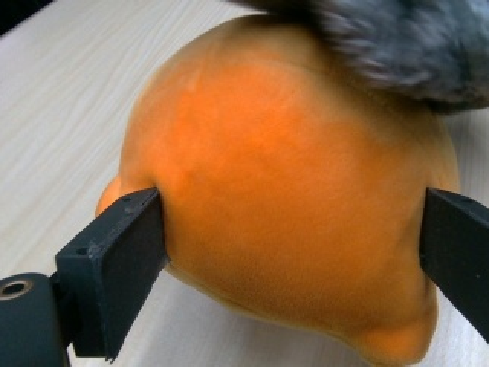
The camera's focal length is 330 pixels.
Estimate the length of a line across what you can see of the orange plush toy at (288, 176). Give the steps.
Real size: about 8.7 cm
Endpoints: (132, 114), (418, 228)
Apparent size = sqrt((418 - 132)^2 + (228 - 114)^2) = 308 px
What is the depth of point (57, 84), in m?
0.334
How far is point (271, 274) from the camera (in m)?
0.084
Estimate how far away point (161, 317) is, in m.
0.167
